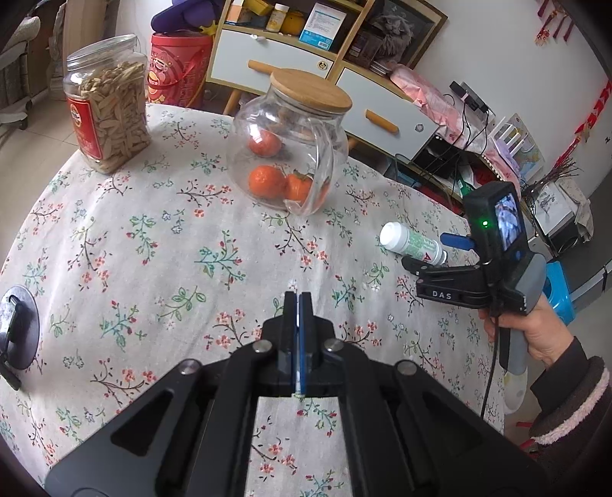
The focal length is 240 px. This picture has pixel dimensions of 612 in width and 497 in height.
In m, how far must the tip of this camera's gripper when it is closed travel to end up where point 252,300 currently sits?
0.08

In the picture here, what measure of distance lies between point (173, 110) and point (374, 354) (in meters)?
0.43

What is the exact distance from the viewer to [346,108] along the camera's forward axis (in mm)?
187

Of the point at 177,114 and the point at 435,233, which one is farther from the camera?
the point at 435,233

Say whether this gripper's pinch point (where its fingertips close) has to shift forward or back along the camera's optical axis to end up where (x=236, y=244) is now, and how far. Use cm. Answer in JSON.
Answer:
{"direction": "forward", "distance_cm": 8.8}

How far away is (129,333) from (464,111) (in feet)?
3.53

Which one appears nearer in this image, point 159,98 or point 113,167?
point 113,167

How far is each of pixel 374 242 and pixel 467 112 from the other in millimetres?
867

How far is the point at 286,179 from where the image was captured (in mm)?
215

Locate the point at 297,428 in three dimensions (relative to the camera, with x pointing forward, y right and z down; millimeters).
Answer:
(146, 0, 152)

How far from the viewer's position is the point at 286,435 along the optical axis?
0.14 meters

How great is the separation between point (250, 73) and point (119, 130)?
0.57 metres

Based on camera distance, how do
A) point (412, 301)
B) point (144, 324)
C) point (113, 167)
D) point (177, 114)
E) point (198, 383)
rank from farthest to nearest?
point (177, 114) → point (412, 301) → point (113, 167) → point (144, 324) → point (198, 383)

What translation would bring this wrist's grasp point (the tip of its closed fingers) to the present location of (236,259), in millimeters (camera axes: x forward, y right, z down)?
(80, -55, -18)

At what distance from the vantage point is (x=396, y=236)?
26.9 centimetres

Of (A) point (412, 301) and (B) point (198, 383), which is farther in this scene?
(A) point (412, 301)

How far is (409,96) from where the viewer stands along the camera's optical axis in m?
0.58

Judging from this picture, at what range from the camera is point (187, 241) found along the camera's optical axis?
20.1cm

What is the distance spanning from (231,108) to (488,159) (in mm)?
1028

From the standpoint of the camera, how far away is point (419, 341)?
0.779 feet

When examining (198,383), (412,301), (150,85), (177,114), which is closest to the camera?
(198,383)

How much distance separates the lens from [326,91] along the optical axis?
0.627 feet

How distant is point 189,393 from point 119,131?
274mm

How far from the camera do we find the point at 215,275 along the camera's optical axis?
0.639 feet

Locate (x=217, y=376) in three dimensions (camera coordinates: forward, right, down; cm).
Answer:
(6.8, -2.8, 4.7)

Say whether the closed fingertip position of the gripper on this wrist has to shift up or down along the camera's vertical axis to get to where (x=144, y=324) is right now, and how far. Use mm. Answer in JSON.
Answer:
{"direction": "down", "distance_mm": 32}

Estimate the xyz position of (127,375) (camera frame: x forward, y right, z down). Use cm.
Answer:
(12.1, -12.8, 10.3)
